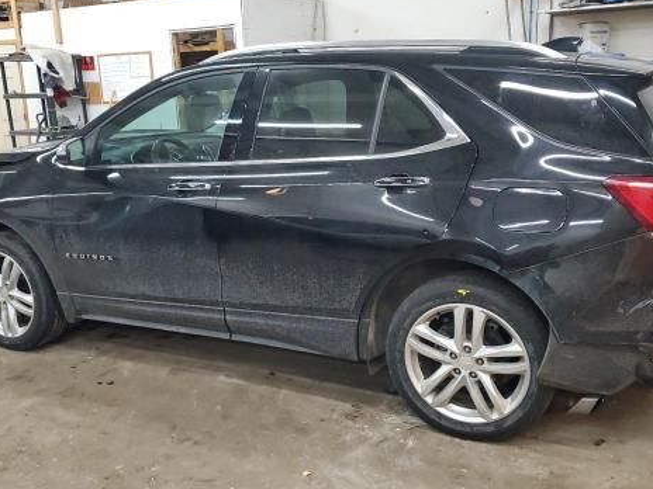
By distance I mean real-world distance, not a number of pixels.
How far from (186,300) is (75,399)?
0.66m

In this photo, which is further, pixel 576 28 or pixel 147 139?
pixel 576 28

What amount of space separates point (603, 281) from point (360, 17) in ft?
19.9

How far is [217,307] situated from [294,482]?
0.88m

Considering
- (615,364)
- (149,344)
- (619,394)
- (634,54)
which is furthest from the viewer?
(634,54)

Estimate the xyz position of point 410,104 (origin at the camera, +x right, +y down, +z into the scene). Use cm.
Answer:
(31, -51, 256)

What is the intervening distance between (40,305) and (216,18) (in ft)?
14.3

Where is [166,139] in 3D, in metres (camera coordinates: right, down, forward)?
(-0.72, -0.47, 3.16)

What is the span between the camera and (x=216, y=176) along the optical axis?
113 inches

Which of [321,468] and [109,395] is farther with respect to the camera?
[109,395]

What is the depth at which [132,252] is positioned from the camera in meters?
3.11

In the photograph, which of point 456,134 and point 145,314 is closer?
point 456,134

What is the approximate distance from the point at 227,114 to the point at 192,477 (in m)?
1.44

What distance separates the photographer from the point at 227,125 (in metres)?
2.92

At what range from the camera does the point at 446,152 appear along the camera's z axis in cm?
246

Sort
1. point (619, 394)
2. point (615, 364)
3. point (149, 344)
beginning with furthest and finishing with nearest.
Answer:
1. point (149, 344)
2. point (619, 394)
3. point (615, 364)

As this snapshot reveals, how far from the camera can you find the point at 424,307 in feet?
8.36

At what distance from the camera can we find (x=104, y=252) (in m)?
3.19

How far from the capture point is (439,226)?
243cm

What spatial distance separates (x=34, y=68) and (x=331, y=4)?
3824 mm

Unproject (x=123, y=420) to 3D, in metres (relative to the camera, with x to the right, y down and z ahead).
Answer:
(-0.83, 0.73, 2.87)

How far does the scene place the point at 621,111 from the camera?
2281 mm

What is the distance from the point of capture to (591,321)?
2.30m
